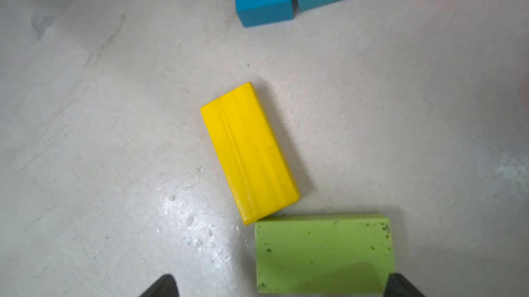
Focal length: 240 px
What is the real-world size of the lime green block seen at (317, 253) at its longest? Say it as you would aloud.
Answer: Sixty millimetres.
